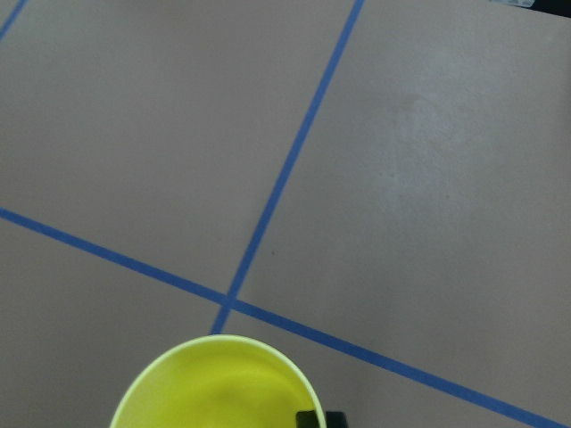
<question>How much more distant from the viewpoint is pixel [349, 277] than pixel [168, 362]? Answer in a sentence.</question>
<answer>The offset in depth of pixel [349, 277] relative to pixel [168, 362] is 0.190 m.</answer>
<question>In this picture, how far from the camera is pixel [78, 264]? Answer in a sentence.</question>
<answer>The distance from the camera to pixel [78, 264] is 0.383 m.</answer>
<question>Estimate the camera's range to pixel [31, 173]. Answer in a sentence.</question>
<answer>Pixel [31, 173] is at a depth of 0.409 m.</answer>
